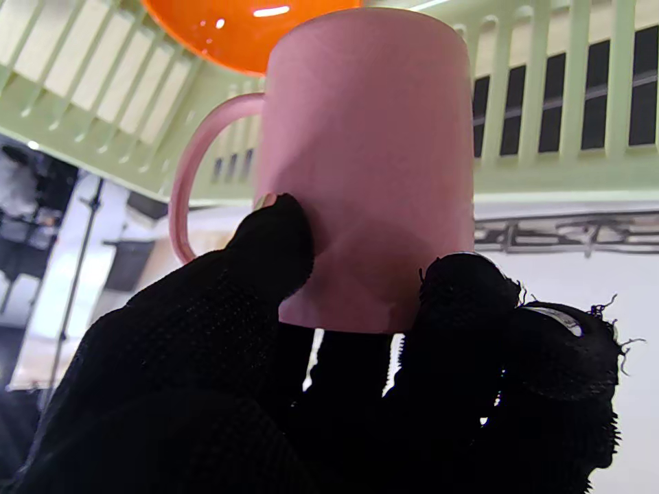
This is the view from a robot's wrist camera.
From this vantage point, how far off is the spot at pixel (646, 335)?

approx. 13.5 in

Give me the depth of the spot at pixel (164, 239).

approx. 32.6 in

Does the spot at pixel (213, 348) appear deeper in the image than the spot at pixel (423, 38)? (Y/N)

N

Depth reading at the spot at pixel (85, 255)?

approx. 54.7 in

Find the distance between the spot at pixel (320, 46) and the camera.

approx. 4.5 in

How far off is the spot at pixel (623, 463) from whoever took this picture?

approx. 12.9 in

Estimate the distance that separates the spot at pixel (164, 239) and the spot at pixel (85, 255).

approx. 31.5 in

